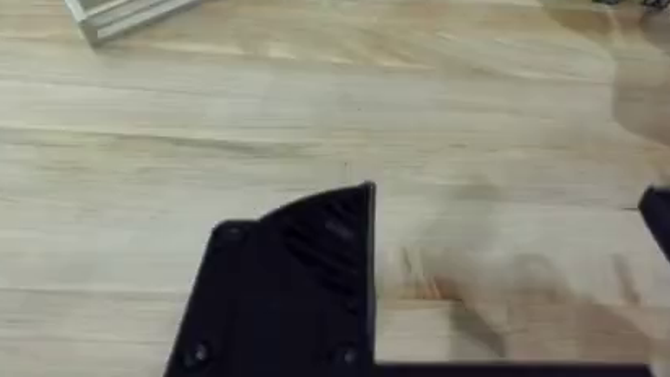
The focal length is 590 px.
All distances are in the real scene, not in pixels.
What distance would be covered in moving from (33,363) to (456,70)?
0.46 metres

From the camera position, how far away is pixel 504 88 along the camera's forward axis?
0.60m

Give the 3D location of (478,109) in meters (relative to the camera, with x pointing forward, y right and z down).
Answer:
(0.587, 0.146, -0.080)

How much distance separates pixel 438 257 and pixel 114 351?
0.28 metres

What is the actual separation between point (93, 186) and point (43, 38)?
168mm

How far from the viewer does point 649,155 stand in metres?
0.58

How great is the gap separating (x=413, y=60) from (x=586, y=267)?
26.3 cm

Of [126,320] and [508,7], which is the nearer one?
[126,320]

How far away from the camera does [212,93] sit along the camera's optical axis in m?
0.58

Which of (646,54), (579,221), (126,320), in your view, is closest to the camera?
(126,320)

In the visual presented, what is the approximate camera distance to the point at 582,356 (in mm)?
504

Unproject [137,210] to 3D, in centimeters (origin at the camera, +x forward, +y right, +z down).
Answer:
(53.0, -17.0, 1.8)

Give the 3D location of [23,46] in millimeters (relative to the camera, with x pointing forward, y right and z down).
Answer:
(584, -297, -137)

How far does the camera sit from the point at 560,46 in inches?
24.54

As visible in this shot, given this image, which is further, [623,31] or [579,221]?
[623,31]

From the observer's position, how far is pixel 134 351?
48.8 cm

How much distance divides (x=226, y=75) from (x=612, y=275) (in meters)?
0.41

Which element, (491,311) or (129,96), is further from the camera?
(129,96)

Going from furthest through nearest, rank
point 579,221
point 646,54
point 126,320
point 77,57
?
point 646,54
point 77,57
point 579,221
point 126,320

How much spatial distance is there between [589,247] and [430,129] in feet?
0.61

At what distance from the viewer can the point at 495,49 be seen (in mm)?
616

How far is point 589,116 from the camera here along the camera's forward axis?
0.59 metres

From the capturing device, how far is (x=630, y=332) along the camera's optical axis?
1.678 feet
